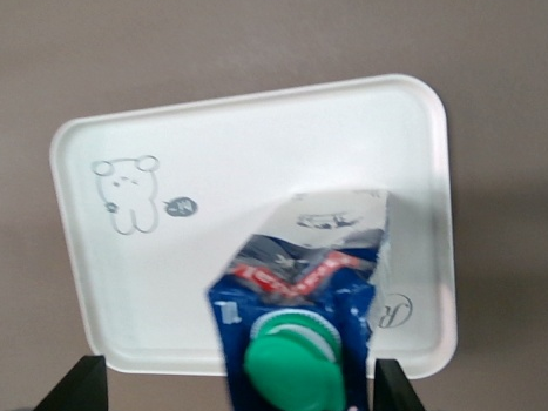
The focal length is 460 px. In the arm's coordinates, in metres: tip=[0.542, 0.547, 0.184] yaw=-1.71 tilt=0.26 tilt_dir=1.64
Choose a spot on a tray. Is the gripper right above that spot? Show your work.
Tray: pixel (191, 262)
Where the gripper would land: (245, 370)
Error right in the image ~ -0.101 m
Error up in the image ~ -0.019 m, ignoring height (the point only appears above the landing spot because of the viewpoint)
Image right, in the arm's axes = (cos(yaw), sin(yaw)) = (cos(-1.71), sin(-1.71)) = (-0.139, -0.990)
Image up, in the arm's axes = (-sin(yaw), cos(yaw)) = (0.990, -0.139)
Move = error right * image right + error up * image up = -0.101 * (-0.139, -0.990) + (-0.019) * (0.990, -0.139) = (-0.005, 0.103) m
New position = tip + move = (0.542, 0.547) + (-0.005, 0.103) = (0.537, 0.650) m
Length of the move = sqrt((-0.005)**2 + 0.103**2) = 0.103 m
Lined up (within 0.02 m)? 0.103 >= 0.02, so no
